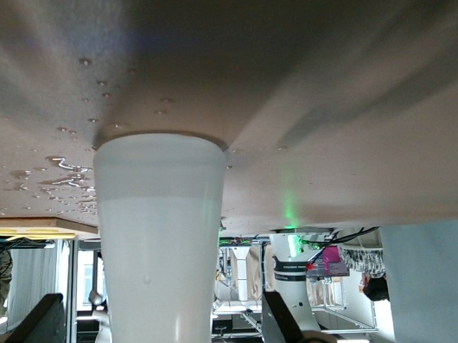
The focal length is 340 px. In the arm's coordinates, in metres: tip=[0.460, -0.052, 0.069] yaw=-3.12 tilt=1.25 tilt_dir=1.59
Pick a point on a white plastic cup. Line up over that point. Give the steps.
White plastic cup: at (160, 251)
Where the gripper would land: (165, 148)
Offset right in the picture ≈ -0.001 m
Offset up in the picture ≈ 0.020 m (as if seen from straight overhead; perspective puts the point's pixel below the landing spot)
Picture right, in the arm's axes = (cos(yaw), sin(yaw)) = (cos(-3.12), sin(-3.12)) = (-1.000, -0.022)
Picture up, in the arm's axes = (-sin(yaw), cos(yaw)) = (0.022, -1.000)
Move = offset right × picture right + offset up × picture up = -0.001 × (-1.000, -0.022) + 0.020 × (0.022, -1.000) = (0.001, -0.020) m
Target = tip + move = (0.460, -0.052) + (0.001, -0.020) = (0.461, -0.072) m
Distance to move = √(0.001² + (-0.020)²) = 0.02002 m
Lined up before the move (within 0.02 m)? 0.02002 ≥ 0.02, so no
